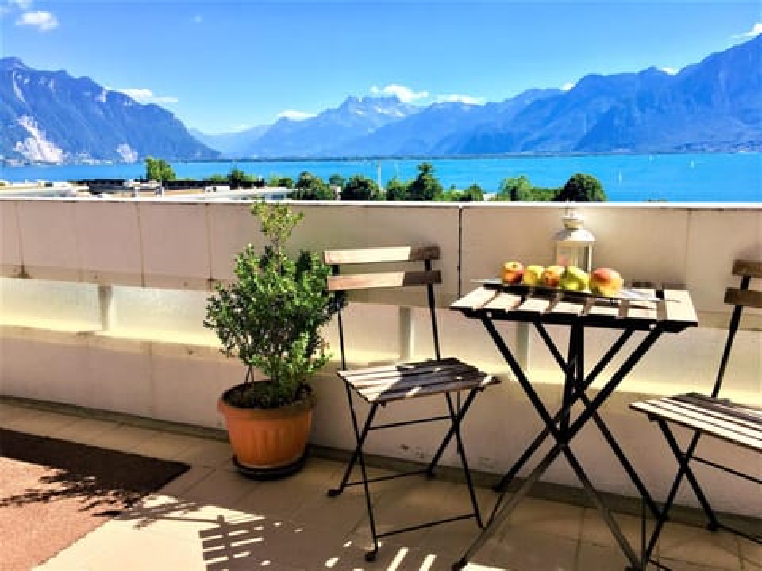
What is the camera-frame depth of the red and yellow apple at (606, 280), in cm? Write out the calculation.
Opposite edges: (589, 282), (624, 282)
Physical size across the line of sight ~ 11.7 cm
Apparent size = 624 - 589 = 35 px
Focal length ~ 600 px
Depth = focal length * physical size / apparent size = 600 * 11.7 / 35 = 200.6 cm
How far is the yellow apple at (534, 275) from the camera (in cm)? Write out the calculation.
Opposite edges: (522, 275), (543, 275)
Physical size across the line of sight ~ 7.5 cm
Apparent size = 543 - 522 = 21 px
Depth = focal length * physical size / apparent size = 600 * 7.5 / 21 = 214.3 cm
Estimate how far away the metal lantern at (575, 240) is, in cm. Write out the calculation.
Opposite edges: (574, 208), (574, 266)
Physical size across the line of sight ~ 23.7 cm
Apparent size = 266 - 208 = 58 px
Depth = focal length * physical size / apparent size = 600 * 23.7 / 58 = 245.2 cm
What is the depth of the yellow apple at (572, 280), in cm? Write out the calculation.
Opposite edges: (560, 280), (589, 280)
Physical size across the line of sight ~ 10.2 cm
Apparent size = 589 - 560 = 29 px
Depth = focal length * physical size / apparent size = 600 * 10.2 / 29 = 211.0 cm
